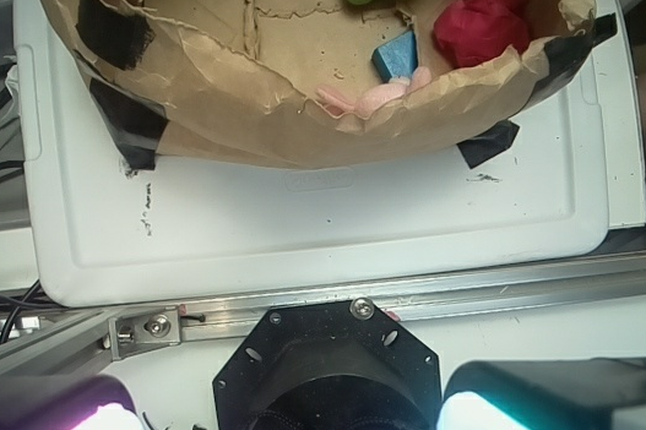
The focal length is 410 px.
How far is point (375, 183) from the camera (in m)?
0.280
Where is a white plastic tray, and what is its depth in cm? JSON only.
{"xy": [186, 228], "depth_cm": 28.4}
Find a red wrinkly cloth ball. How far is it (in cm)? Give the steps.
Position in the image: (483, 22)
Edges: (434, 34), (523, 10)
Apparent span = sqrt((523 - 434)^2 + (34 - 10)^2) = 92 px
Physical span ≈ 5.4 cm
Depth = focal length * physical span / apparent span = 410 * 5.4 / 92 = 24.1 cm
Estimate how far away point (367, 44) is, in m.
0.280
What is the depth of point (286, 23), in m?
0.280
